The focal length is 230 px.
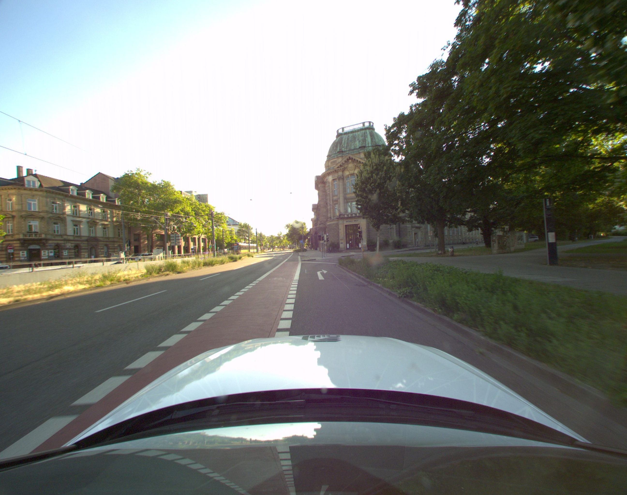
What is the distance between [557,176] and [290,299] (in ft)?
61.1

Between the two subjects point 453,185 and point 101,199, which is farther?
point 101,199

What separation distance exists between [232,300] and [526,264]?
1249 cm

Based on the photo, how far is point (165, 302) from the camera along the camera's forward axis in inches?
282

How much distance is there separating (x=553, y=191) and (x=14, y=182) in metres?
72.6

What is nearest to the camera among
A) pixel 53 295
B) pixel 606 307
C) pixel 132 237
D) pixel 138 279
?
pixel 606 307

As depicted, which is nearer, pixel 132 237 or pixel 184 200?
pixel 184 200

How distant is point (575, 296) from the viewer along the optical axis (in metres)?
4.31

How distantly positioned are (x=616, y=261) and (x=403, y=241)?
41125 millimetres

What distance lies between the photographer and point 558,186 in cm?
1305

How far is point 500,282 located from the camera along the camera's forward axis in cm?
665

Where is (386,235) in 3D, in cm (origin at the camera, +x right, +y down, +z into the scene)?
(1374, -208, 4665)

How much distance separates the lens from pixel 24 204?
38434 millimetres

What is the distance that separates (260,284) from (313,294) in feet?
11.2

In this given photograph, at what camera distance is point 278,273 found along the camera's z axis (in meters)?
14.6

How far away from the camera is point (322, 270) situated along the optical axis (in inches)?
645

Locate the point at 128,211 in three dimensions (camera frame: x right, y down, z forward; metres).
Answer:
(-38.64, -7.07, 47.89)

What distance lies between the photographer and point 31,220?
3886 centimetres

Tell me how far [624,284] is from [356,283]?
7328 mm

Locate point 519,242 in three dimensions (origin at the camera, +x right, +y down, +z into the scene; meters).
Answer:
(18.56, -0.31, 21.59)

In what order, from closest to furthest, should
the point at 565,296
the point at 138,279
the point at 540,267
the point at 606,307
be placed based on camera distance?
the point at 606,307
the point at 565,296
the point at 540,267
the point at 138,279

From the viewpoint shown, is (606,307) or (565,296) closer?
(606,307)

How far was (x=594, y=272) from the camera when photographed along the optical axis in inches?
298
